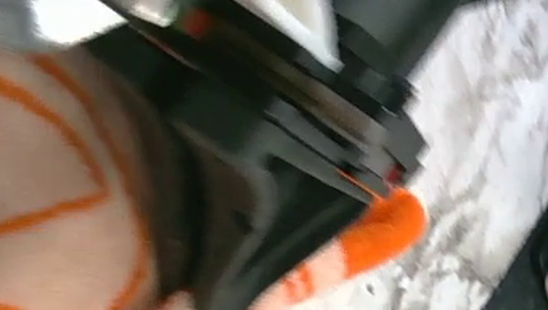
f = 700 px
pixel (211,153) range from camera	17 centimetres
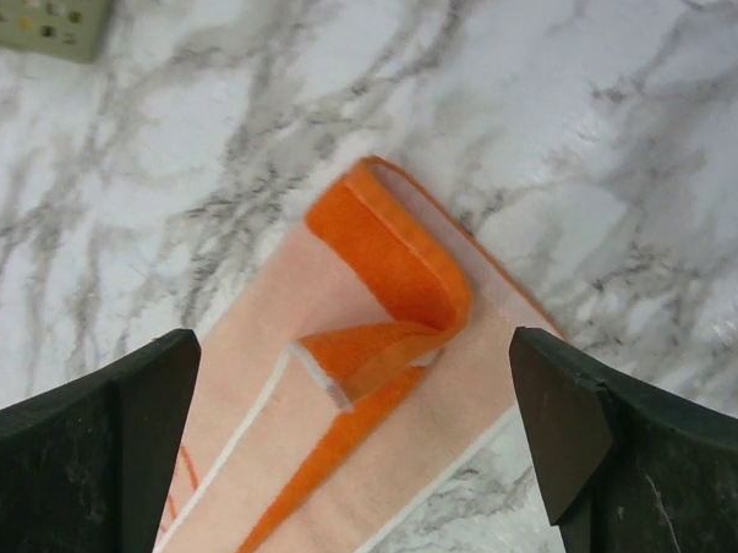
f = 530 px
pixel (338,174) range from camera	31 centimetres
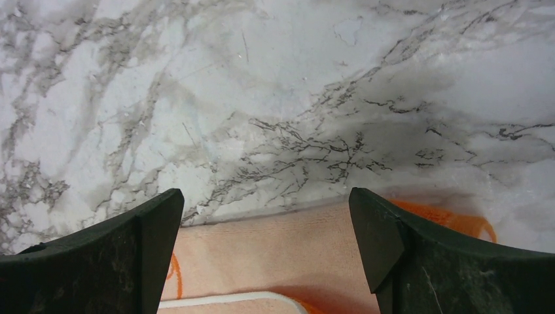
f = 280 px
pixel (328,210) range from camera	19 centimetres
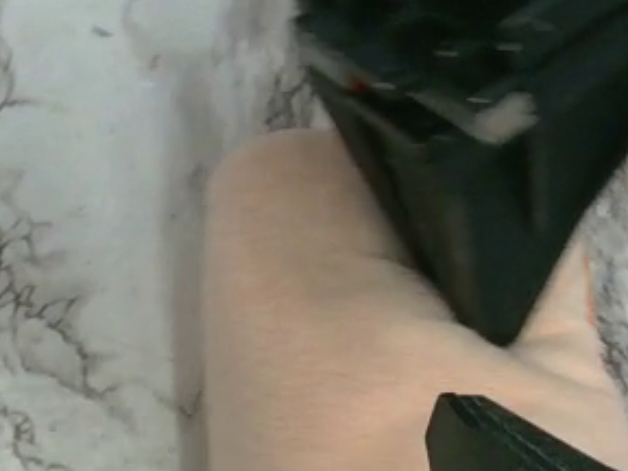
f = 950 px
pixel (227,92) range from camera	31 centimetres
